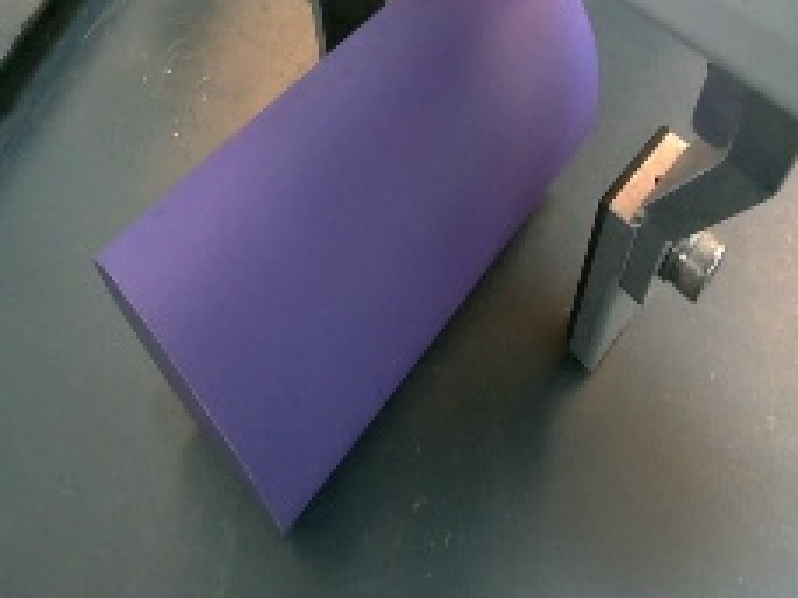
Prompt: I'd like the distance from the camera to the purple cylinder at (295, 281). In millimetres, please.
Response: 104mm.

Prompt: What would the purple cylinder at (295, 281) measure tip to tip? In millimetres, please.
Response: 120mm.

